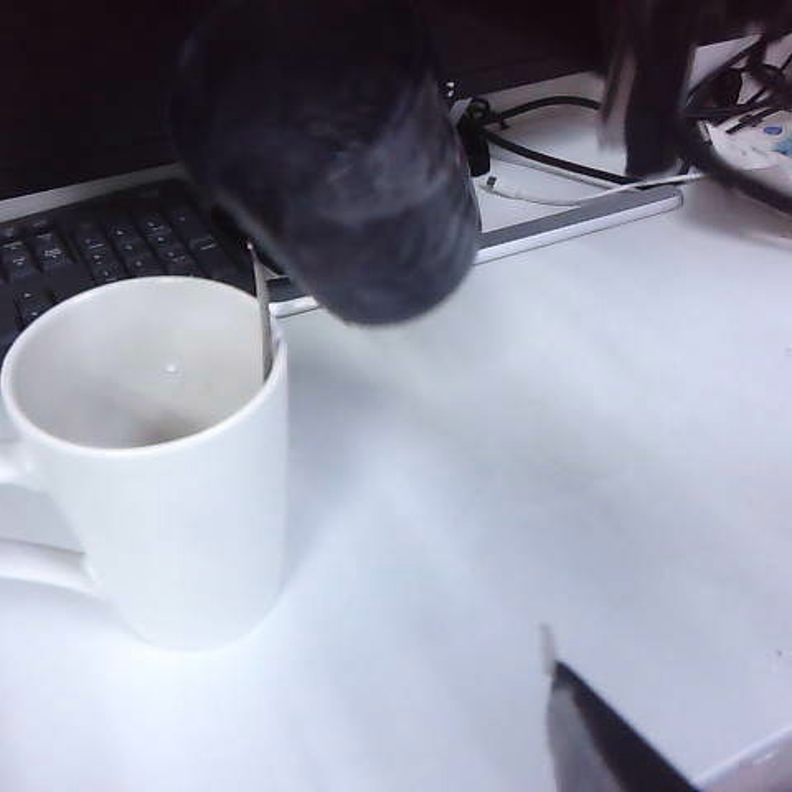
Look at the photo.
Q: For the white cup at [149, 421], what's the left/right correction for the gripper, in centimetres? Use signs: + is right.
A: -6.2
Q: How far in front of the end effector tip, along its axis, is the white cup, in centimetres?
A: 18.3
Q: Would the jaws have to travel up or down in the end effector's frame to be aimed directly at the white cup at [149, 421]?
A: down
